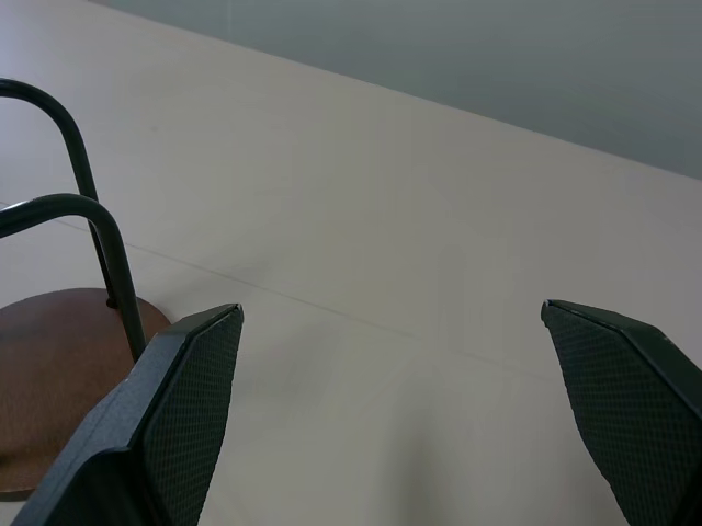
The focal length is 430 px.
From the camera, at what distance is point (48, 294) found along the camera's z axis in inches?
9.19

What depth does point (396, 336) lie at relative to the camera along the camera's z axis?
261 millimetres

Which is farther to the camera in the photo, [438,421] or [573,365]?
[438,421]

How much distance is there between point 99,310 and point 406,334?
0.171 meters

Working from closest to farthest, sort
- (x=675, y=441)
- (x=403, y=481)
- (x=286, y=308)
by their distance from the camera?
(x=675, y=441)
(x=403, y=481)
(x=286, y=308)

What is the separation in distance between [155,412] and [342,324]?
20.2 centimetres

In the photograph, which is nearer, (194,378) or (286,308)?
(194,378)

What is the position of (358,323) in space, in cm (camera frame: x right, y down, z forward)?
(0.7, 3.5, 26.4)

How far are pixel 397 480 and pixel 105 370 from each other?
0.478ft

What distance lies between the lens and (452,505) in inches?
7.37

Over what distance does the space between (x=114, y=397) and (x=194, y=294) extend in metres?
0.201

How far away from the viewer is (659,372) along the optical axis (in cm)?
6.6

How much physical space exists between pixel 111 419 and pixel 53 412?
167 millimetres

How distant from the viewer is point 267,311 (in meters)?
0.258

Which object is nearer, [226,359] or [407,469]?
[226,359]

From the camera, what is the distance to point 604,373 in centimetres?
7.9

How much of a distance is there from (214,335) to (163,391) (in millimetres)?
21

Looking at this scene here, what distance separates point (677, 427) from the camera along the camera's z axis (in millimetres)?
62

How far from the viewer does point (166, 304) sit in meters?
0.248

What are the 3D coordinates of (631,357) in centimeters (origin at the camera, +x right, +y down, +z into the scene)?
(4.7, 1.5, 7.2)

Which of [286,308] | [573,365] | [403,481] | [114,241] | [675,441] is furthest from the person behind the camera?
[286,308]

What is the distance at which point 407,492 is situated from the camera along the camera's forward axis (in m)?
0.191

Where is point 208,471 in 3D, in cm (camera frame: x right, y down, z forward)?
(-2.5, 3.7, 7.8)
